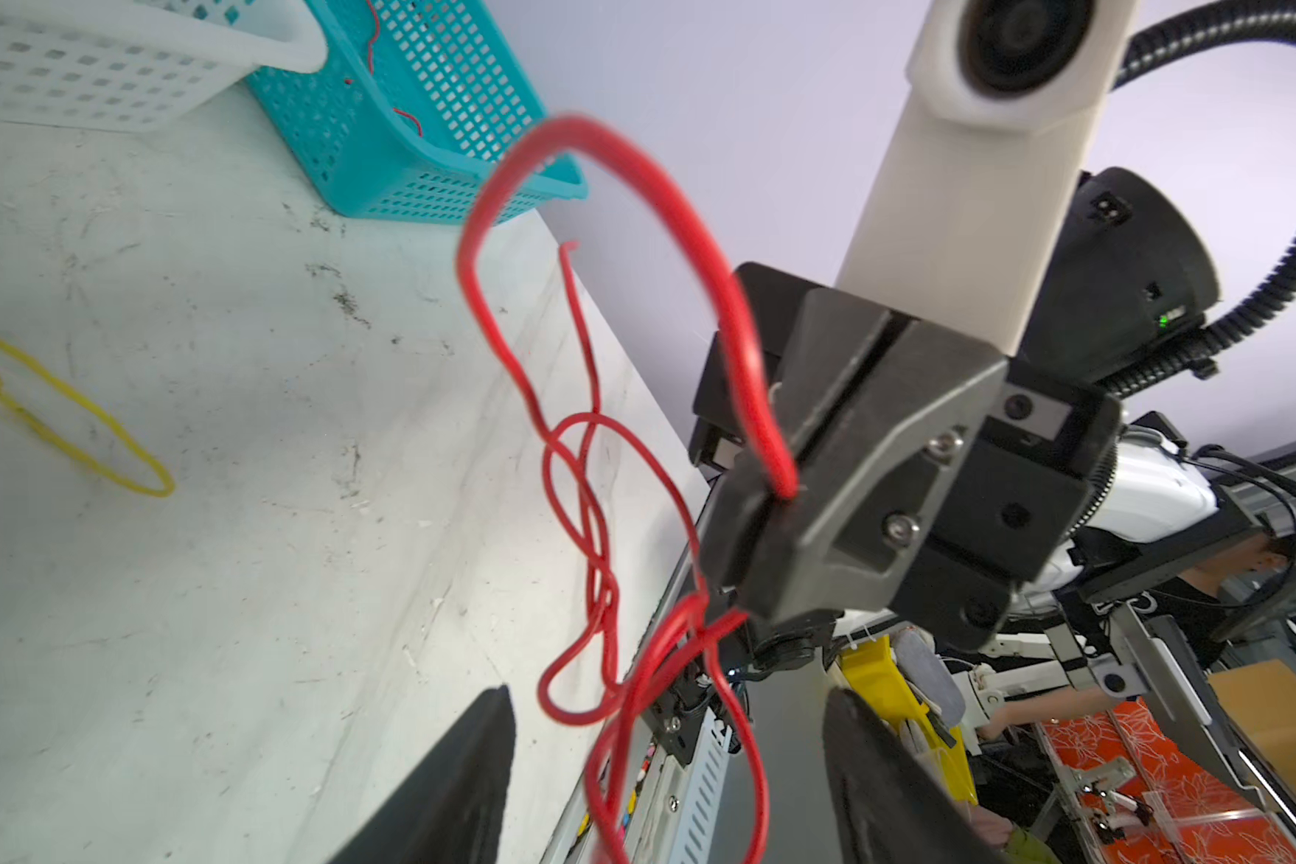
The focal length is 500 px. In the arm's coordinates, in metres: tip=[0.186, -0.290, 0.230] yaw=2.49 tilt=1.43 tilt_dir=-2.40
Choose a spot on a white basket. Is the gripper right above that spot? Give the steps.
White basket: pixel (120, 65)
Going straight down, the gripper lands: below the image
Offset right in the image ≈ -0.211 m
Offset up in the image ≈ 0.227 m
Image right, in the arm's axes = (cos(yaw), sin(yaw)) = (cos(2.49), sin(2.49)) = (-0.795, 0.606)
Image up, in the arm's axes = (-sin(yaw), cos(yaw)) = (-0.606, -0.795)
Move = offset right × image right + offset up × image up = -0.211 × (-0.795, 0.606) + 0.227 × (-0.606, -0.795) = (0.030, -0.308) m
New position = tip + move = (0.186, -0.290) + (0.030, -0.308) = (0.216, -0.598) m
Length of the move = √(0.030² + (-0.308)²) = 0.309 m
Lined up (within 0.02 m)? 0.309 ≥ 0.02, so no
